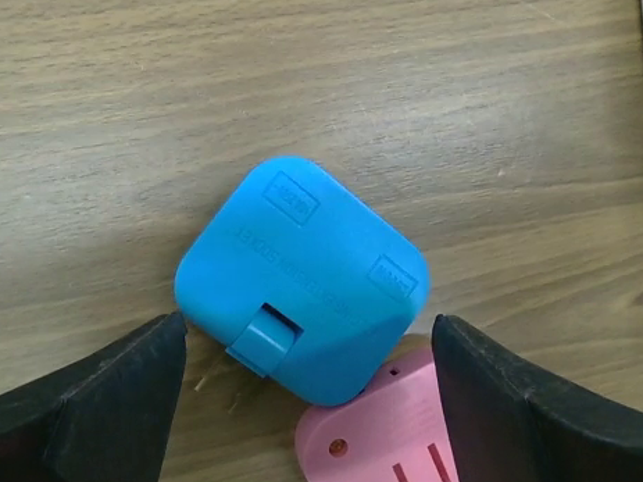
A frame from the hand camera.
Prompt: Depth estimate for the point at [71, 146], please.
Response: roughly 6 in

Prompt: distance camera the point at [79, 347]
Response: roughly 6 in

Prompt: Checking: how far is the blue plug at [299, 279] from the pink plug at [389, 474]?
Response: roughly 3 in

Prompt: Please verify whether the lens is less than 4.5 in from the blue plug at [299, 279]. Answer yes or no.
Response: no

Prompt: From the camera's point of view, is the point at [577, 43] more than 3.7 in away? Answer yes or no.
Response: yes

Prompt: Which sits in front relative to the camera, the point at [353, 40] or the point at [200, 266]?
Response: the point at [200, 266]

